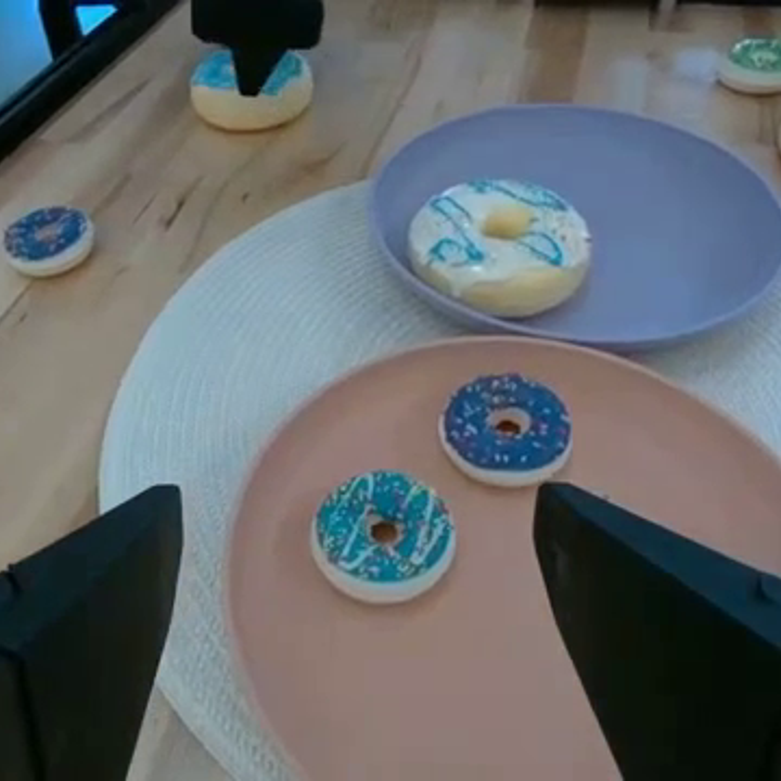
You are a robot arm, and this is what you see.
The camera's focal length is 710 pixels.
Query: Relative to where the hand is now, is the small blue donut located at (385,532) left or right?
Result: For the small blue donut located at (385,532), it's right.
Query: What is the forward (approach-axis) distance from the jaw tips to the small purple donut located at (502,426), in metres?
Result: Estimated 0.154 m.
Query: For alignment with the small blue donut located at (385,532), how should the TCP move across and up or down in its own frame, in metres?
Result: In the end effector's frame, pointing the fingers straight at the small blue donut located at (385,532) calls for a shift of 0.019 m right and 0.072 m down.
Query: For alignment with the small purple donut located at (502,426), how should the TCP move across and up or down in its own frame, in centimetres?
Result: In the tool frame, pointing the fingers straight at the small purple donut located at (502,426) calls for a shift of 6.7 cm right and 4.7 cm down.
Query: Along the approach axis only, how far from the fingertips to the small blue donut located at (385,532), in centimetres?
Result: 11.8 cm forward.
